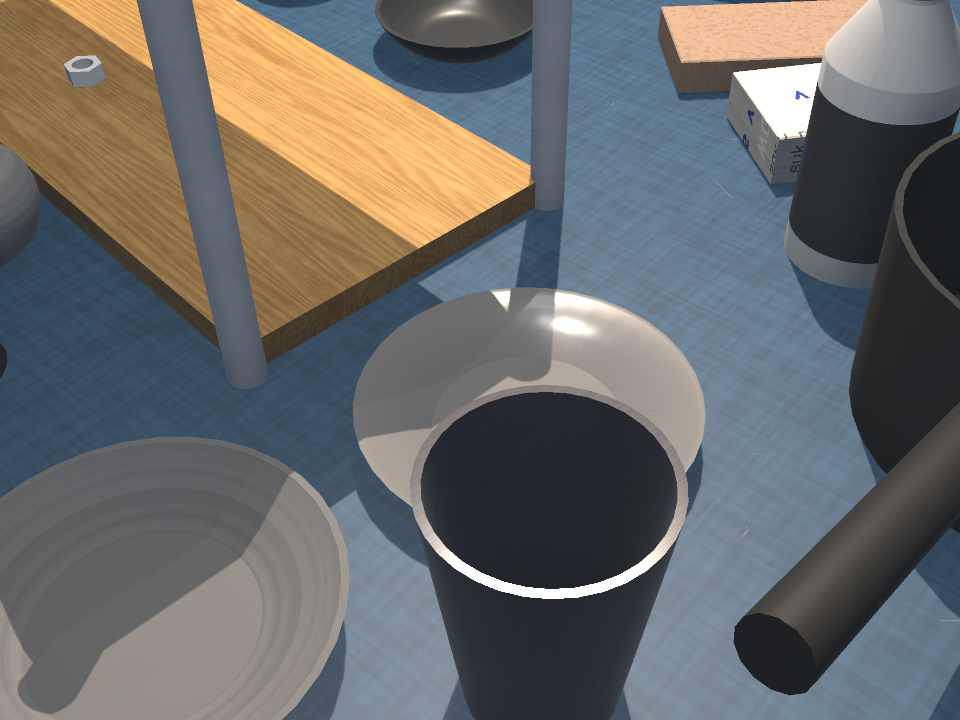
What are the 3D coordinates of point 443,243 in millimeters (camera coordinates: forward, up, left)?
(551, 58, 18)

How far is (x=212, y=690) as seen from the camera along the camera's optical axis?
0.38 metres

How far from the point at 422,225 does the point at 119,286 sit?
0.15 metres

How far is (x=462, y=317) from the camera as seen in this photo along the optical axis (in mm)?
503

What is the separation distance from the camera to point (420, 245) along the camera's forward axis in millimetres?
541

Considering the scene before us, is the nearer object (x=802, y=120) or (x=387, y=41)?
(x=802, y=120)

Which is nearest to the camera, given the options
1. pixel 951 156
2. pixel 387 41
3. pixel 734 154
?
pixel 951 156

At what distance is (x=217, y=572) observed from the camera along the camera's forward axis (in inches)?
16.41

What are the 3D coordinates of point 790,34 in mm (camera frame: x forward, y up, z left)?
(678, 198, -189)

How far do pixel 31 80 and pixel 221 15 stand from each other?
12.8 centimetres

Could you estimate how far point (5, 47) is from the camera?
0.69 metres

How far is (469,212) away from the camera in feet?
1.84

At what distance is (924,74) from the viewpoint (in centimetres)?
46.3

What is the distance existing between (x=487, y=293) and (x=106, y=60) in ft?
1.07

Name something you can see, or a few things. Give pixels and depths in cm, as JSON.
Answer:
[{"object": "cup", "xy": [546, 527], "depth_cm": 37.6}]

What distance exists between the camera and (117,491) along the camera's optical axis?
0.43 metres

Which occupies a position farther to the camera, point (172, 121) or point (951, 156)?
point (951, 156)

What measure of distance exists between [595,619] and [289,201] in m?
0.34
